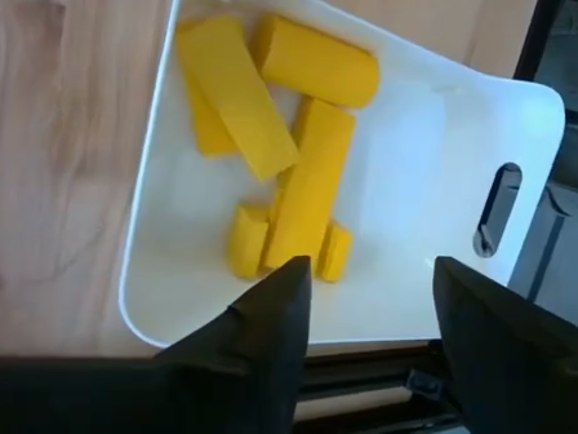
For a robot that picked up the yellow bar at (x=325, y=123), which way would it carry it to reach the white bin at (x=454, y=122), left or right in the frame?
Options: left | right
Answer:
right
If the short yellow rectangular block at (x=250, y=222) were picked up and set down at the white bin at (x=454, y=122), which way would it have moved across the image: left or right?
Options: right | left
Answer:
right
So the gripper's too close to the yellow bar — which way should it move in the image, up or down?
Options: up | down
Answer:
down
To reach the short yellow rectangular block at (x=250, y=222), which vertical direction in the picture must the yellow bar travel?
Options: down | up
Answer:
down
Considering only vertical motion in the image, which direction moves the gripper toward the white bin at (x=454, y=122)?
Options: up | down
Answer:
up
